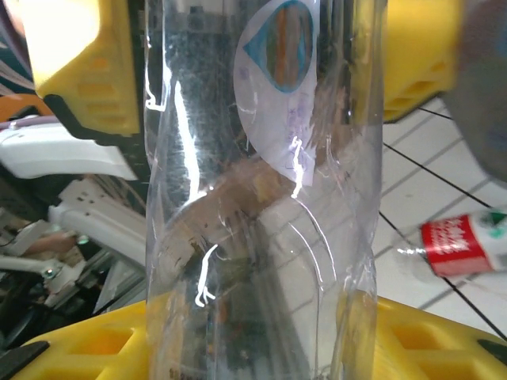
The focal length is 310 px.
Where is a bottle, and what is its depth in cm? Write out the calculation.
Location: (463, 245)
Edges: (449, 218), (455, 274)
Span in the image = √((455 - 449)² + (274 - 218)²) = 56 px
Real span ≈ 6.0 cm
Depth = focal length · real span / span in the image = 310 · 6.0 / 56 = 33.2 cm
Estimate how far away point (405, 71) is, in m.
0.107
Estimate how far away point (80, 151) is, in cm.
30.8
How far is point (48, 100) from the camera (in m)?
0.091
